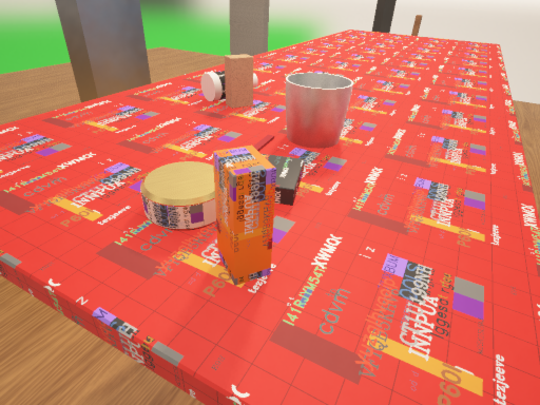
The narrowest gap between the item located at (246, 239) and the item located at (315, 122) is 9.0 inches.
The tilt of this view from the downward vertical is 57°.
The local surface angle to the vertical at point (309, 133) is 7°.
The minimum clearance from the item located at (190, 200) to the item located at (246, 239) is 1.5 inches.
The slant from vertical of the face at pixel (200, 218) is 0°.
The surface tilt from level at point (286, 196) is 90°.
